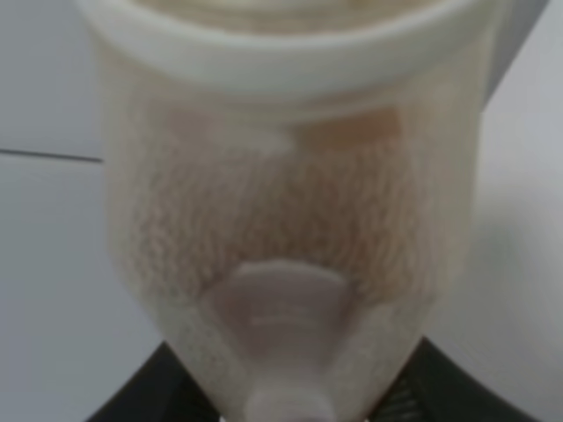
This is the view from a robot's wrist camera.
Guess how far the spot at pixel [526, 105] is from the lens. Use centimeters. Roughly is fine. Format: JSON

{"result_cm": 22}

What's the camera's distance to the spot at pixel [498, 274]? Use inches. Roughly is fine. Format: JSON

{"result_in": 9}

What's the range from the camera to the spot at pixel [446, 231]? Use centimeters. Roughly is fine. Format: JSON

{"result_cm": 23}

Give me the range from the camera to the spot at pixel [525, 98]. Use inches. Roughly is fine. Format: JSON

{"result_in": 9}

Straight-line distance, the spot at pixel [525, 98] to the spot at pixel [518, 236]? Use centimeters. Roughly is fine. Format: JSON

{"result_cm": 6}

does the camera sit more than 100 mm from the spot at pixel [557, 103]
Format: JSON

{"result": true}

